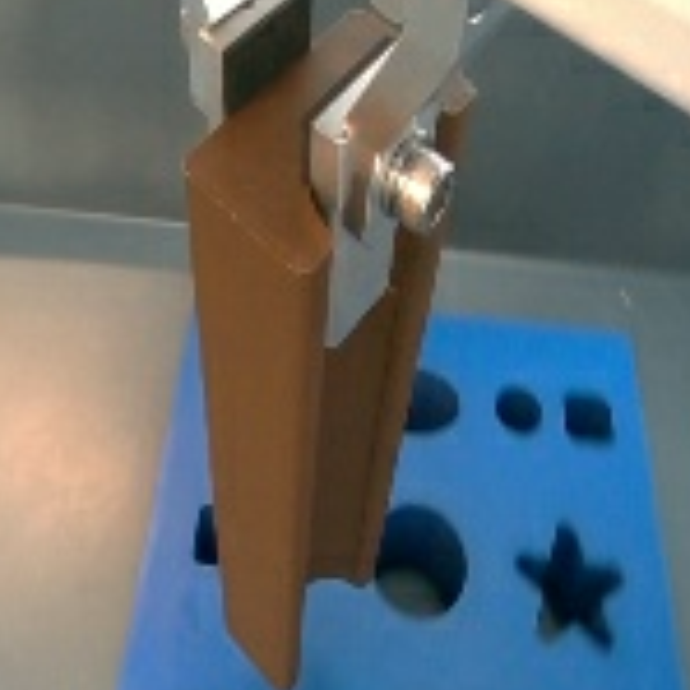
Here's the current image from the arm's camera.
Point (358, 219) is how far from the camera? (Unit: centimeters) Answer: About 11.8 centimeters.
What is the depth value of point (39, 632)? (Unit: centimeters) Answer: About 34.7 centimeters.
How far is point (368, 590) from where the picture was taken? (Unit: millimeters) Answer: About 316 millimeters.
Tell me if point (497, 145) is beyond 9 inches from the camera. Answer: Yep.
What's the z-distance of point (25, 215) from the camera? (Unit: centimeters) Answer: About 49.3 centimeters.
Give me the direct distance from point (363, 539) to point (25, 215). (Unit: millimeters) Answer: About 381 millimeters.
